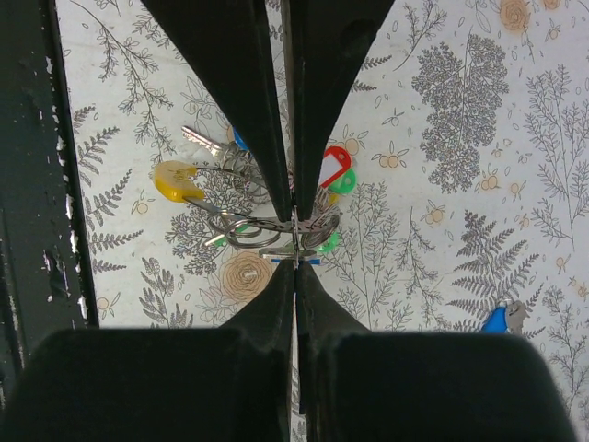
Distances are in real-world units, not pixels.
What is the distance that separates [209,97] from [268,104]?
0.184m

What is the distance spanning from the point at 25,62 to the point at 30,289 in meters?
0.148

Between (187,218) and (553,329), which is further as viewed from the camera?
(553,329)

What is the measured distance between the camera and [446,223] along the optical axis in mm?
304

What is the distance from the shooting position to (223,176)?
0.856ft

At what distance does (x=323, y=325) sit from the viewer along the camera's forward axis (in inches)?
3.22

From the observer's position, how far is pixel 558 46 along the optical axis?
31.0 cm

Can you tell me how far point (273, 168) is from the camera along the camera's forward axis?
111mm

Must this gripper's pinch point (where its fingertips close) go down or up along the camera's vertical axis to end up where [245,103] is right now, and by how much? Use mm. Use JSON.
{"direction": "up", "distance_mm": 48}

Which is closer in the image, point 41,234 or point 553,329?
point 41,234

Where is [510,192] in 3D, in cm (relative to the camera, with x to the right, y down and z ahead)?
(18.7, -2.8, 31.5)

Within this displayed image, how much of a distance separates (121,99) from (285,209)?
0.179m

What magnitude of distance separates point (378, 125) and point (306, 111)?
0.205m

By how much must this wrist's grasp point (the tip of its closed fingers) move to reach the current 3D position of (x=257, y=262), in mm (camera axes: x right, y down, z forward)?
(-30, 10, 124)

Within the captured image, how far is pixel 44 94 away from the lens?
232mm

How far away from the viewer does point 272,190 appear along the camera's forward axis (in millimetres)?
120

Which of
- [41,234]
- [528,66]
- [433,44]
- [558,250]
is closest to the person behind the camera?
[41,234]

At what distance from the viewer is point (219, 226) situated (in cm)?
26.1

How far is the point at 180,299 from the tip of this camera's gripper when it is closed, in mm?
147

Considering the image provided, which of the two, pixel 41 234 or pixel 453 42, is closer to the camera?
pixel 41 234

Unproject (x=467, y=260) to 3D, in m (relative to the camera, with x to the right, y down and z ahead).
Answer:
(0.148, 0.030, 0.312)

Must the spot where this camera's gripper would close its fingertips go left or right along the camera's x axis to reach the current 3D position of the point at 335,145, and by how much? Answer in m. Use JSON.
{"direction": "right", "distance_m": 0.030}

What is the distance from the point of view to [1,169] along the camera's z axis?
23.1 cm

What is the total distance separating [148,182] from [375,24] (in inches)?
8.49

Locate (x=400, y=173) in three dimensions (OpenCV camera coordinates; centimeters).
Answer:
(8.3, -4.2, 29.1)

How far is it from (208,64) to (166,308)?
0.222m

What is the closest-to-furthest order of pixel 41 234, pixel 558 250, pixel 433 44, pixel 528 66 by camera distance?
pixel 41 234, pixel 433 44, pixel 528 66, pixel 558 250
